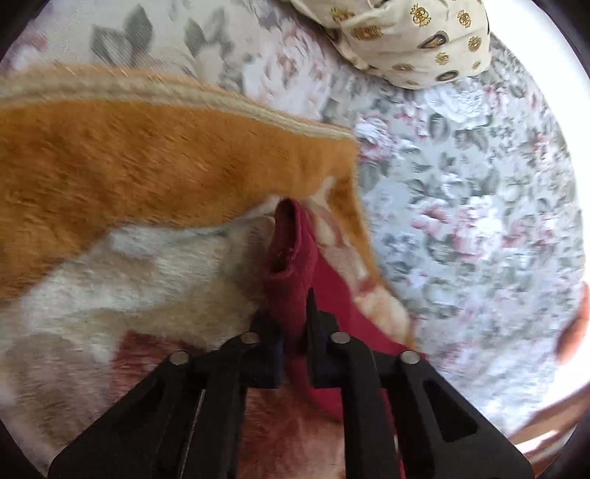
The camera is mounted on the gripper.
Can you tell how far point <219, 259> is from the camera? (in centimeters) ~12.4cm
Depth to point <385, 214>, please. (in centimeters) ~31.1cm
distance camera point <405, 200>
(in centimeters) ~29.7cm
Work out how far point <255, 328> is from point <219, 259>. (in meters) ~0.053m
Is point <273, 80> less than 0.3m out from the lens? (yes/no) yes
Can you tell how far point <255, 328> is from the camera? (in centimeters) ~8.5cm
